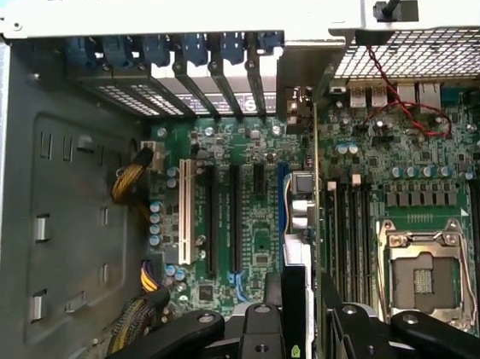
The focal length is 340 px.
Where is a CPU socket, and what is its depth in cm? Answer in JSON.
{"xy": [427, 274], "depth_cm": 27.9}
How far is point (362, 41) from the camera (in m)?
0.163
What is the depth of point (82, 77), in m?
0.187
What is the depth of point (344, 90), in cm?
27.0
